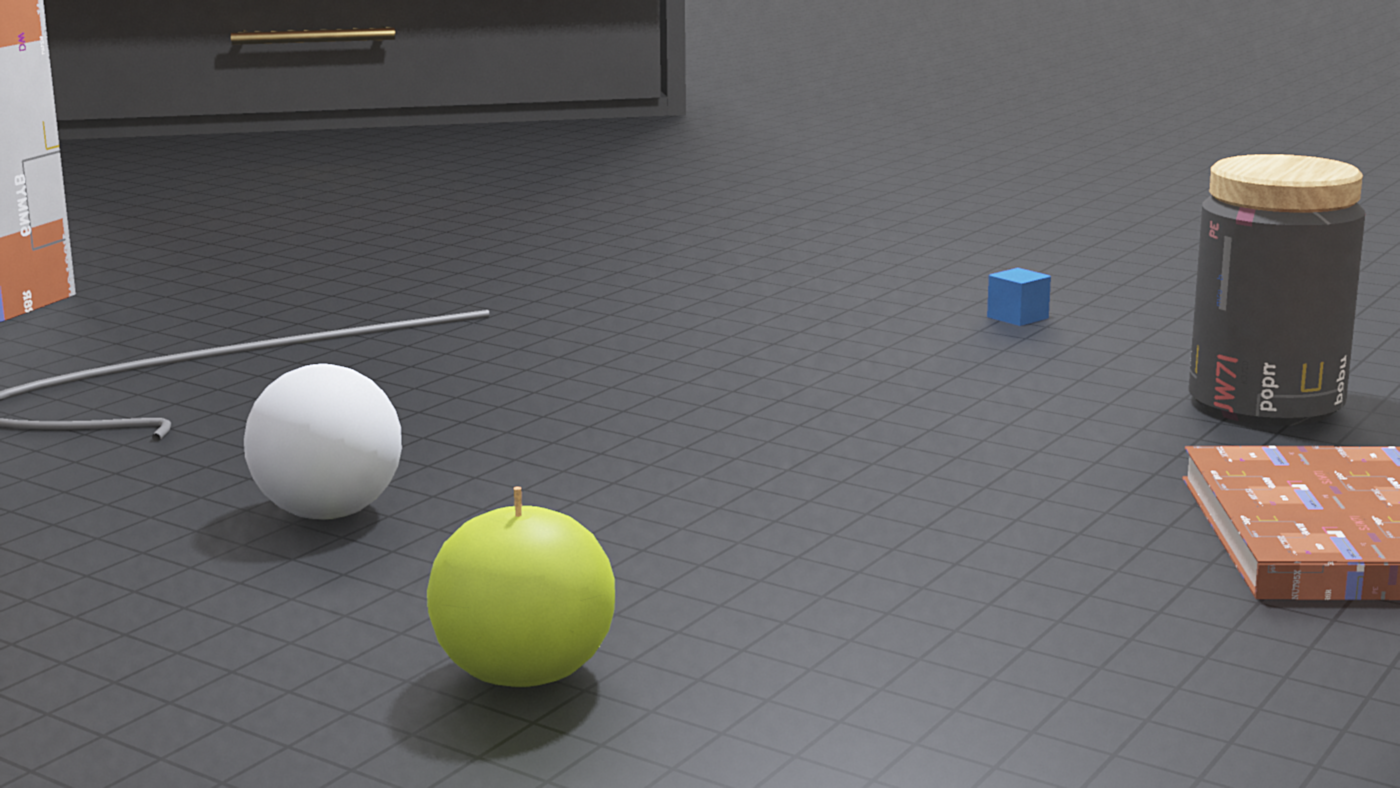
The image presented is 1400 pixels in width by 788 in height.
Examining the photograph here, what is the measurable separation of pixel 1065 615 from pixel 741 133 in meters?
1.06

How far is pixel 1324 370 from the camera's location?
92.6 centimetres

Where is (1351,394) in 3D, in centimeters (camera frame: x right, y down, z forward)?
(33.7, 0.0, 98.4)

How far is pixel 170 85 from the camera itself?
67.55 inches

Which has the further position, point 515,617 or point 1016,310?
point 1016,310

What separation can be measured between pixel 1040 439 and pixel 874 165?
692mm

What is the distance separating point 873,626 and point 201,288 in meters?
0.64

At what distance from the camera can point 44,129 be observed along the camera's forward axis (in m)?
1.15

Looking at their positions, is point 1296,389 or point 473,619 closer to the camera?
point 473,619

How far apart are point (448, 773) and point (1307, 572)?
1.124 feet

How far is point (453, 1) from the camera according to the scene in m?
1.74

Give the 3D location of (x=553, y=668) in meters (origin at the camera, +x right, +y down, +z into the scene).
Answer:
(-0.050, 0.094, 0.653)

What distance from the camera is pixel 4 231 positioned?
112.9 cm

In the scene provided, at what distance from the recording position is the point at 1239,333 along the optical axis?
92.6cm

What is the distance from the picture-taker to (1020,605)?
73.5 centimetres

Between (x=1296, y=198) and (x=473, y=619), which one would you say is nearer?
(x=473, y=619)

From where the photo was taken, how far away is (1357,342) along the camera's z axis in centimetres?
107.4
